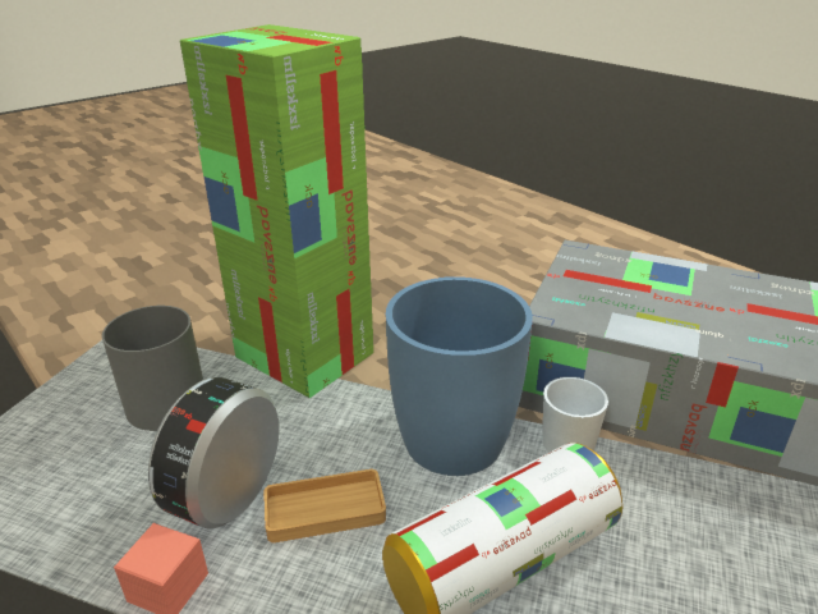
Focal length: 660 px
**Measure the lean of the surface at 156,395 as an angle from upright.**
0 deg.

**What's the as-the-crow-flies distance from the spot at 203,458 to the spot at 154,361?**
11.8cm.

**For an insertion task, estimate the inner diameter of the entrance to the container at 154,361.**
5.7cm.

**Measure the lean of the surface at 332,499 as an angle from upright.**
90 deg.

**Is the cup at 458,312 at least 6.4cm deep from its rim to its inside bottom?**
Yes.

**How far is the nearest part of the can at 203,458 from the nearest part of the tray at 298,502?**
0.5cm.

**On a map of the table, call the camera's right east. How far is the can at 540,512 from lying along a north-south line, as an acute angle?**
58 deg.

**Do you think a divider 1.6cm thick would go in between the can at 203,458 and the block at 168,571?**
No.

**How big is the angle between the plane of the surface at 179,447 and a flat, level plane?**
44 deg.

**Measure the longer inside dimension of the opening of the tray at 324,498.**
6.9cm.

